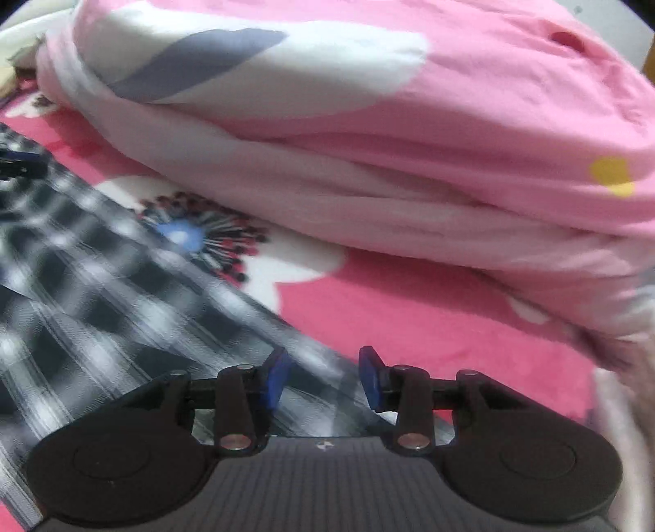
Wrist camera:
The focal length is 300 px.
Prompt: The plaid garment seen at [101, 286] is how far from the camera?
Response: Approx. 148 mm

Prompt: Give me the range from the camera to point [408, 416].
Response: Approx. 68 mm

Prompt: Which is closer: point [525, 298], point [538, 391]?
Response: Point [538, 391]

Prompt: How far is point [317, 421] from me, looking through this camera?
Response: Approx. 145 mm

